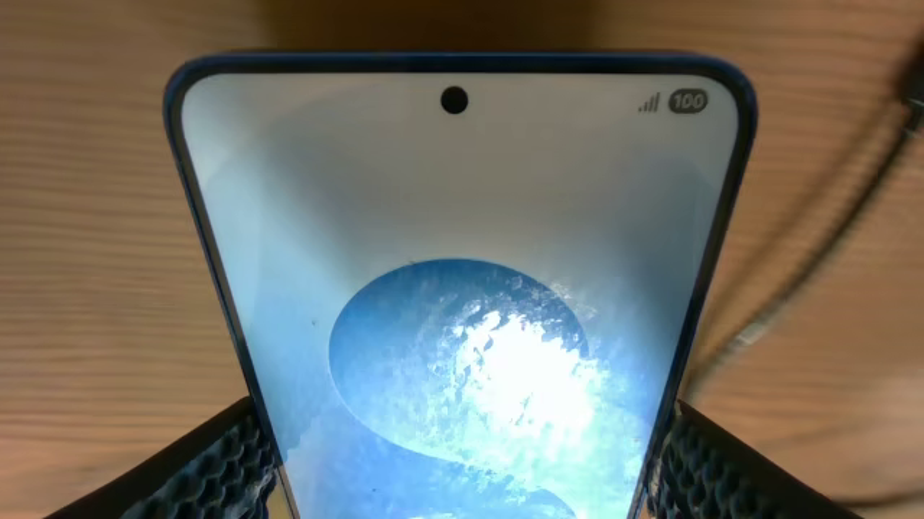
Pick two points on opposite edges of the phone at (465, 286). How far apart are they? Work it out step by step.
Actual size ≈ 7.7 cm
Endpoints: (217, 286), (708, 286)
Size in pixels = 708 - 217 = 491 px
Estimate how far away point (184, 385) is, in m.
0.168
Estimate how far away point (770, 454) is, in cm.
22.6
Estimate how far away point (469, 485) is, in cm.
9.4
